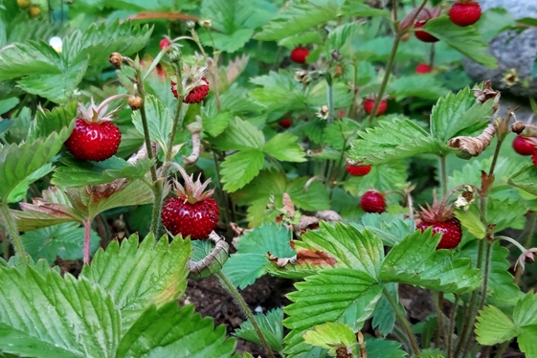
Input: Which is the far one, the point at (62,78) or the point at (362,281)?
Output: point at (62,78)
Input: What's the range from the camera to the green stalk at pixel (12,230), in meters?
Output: 0.241
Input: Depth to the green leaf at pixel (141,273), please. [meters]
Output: 0.234
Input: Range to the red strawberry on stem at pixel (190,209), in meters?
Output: 0.238
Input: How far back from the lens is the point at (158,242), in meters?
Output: 0.234
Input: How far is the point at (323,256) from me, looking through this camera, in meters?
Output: 0.247
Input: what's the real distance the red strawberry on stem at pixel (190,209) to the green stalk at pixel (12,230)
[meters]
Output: 0.048
